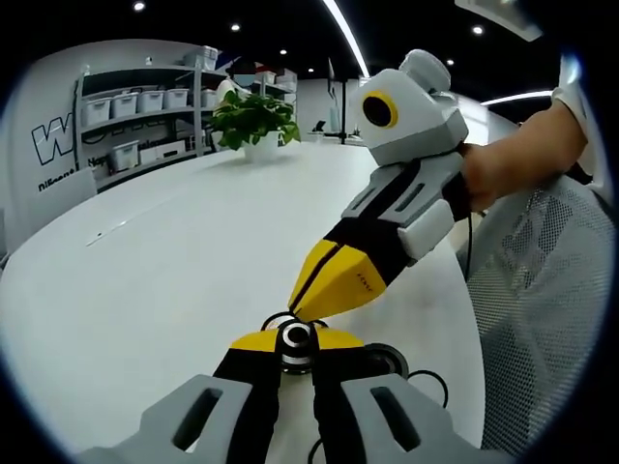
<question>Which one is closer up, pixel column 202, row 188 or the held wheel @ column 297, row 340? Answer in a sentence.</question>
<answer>The held wheel @ column 297, row 340 is closer to the camera.</answer>
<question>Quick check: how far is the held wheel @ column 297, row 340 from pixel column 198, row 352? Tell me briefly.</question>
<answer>Around 0.077 meters, point to point.</answer>
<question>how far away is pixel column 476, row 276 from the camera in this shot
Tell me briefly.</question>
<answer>About 0.199 meters.</answer>
